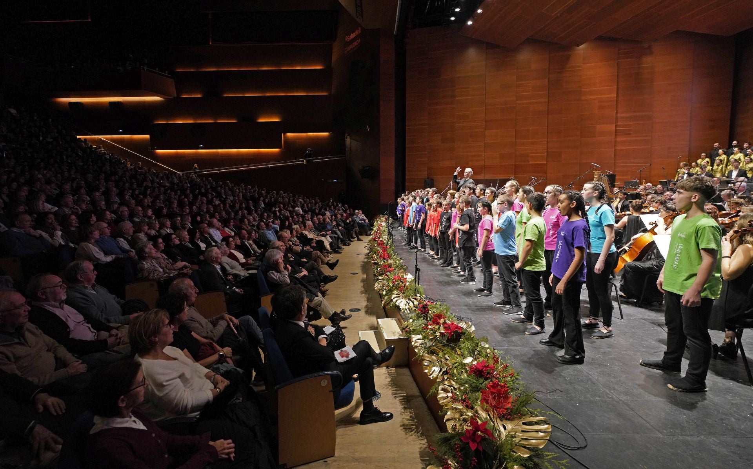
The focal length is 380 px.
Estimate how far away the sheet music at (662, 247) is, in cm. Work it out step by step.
Opposite edges: (666, 234), (666, 259)
Actual span ~ 26.8 cm
Apparent span = 259 - 234 = 25 px
Distance from the camera = focal length * actual span / apparent span = 380 * 26.8 / 25 = 407.4 cm
